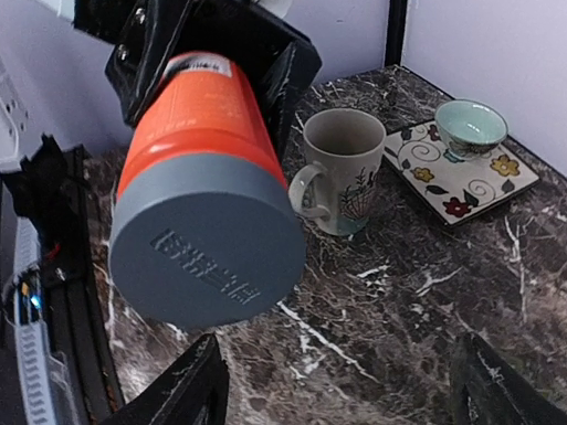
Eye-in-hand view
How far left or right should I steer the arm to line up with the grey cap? 3.0 centimetres left.
